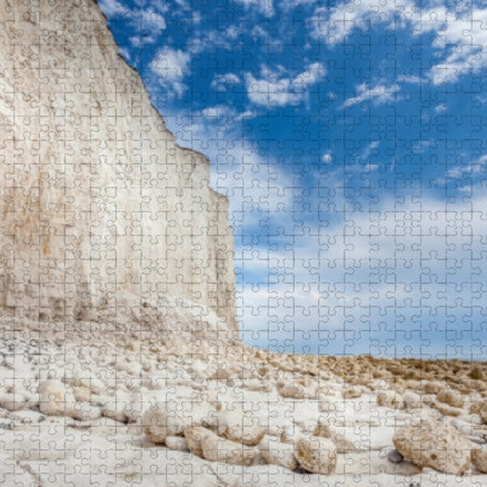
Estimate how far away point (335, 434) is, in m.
3.23
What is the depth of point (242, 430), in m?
3.06
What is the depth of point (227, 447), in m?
2.82
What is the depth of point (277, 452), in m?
2.78
